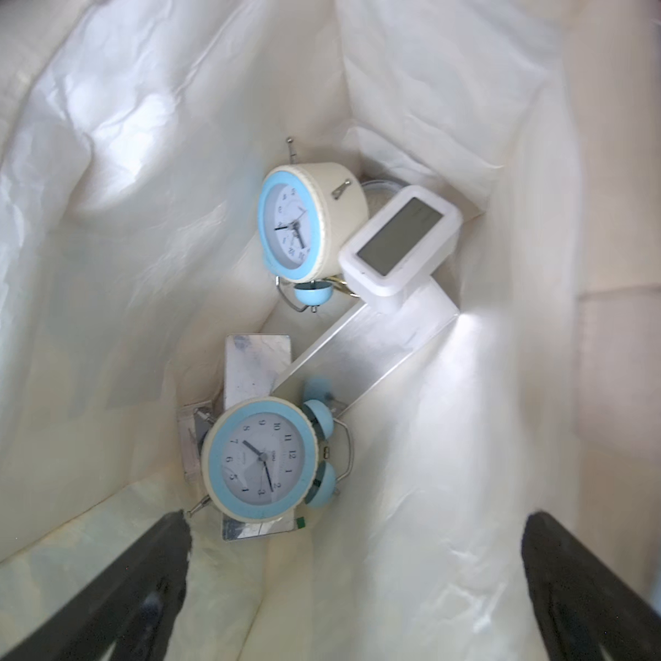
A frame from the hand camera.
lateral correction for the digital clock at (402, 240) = Right
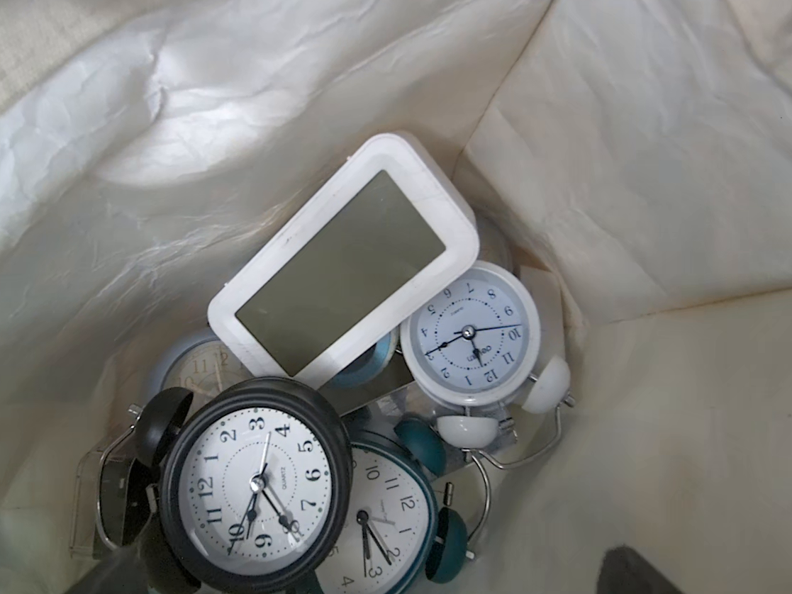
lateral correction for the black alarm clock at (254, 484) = Left
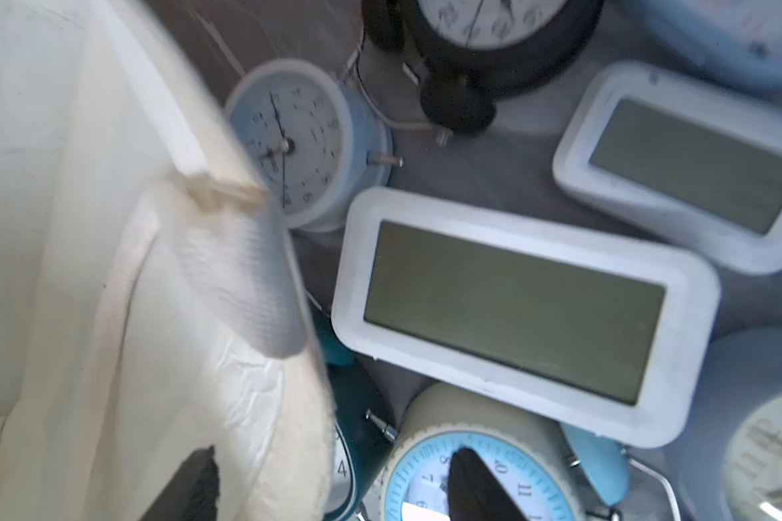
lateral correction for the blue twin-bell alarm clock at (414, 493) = Right
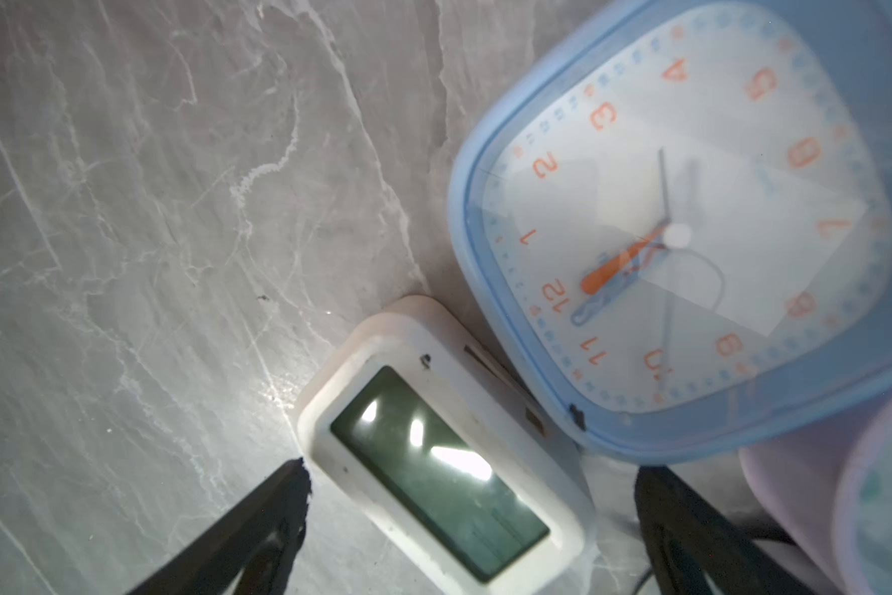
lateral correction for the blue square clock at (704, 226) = Right
